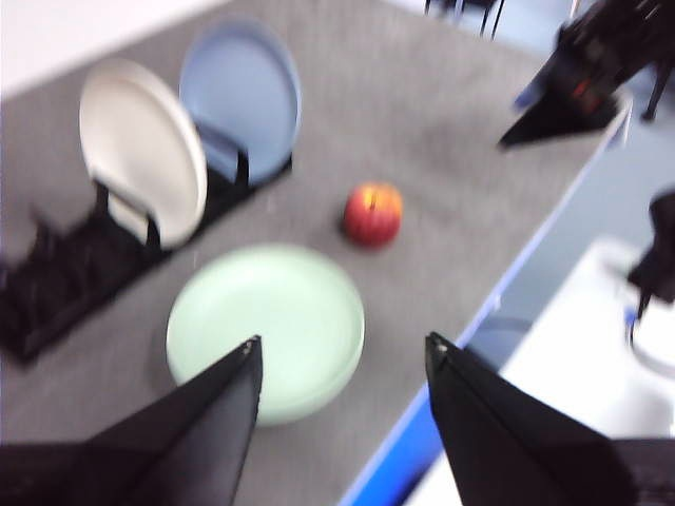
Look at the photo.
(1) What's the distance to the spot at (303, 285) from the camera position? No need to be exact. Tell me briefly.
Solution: I'd say 54 centimetres.
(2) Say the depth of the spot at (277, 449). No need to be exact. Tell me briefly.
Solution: Somewhere near 44 centimetres.
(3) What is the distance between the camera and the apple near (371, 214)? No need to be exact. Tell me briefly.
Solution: It's 55 centimetres away.
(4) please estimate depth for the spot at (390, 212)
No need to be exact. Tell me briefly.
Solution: The depth is 55 centimetres.
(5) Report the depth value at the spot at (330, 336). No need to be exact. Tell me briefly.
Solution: It's roughly 51 centimetres from the lens.
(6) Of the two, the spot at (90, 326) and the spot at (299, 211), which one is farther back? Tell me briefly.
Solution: the spot at (299, 211)
